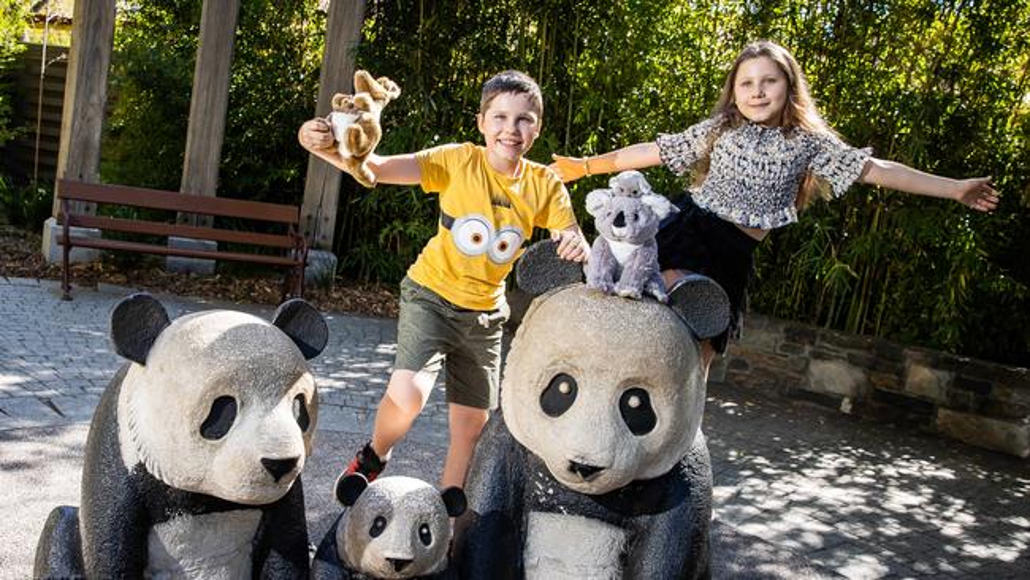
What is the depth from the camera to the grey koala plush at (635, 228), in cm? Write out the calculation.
Opposite edges: (630, 170), (630, 298)
Real size parallel to the image plane ≈ 27.2 cm
Size in the image = 298 - 170 = 128 px
Focal length ≈ 920 px
Distance from the camera = focal length × real size / size in the image = 920 × 27.2 / 128 = 195.5 cm
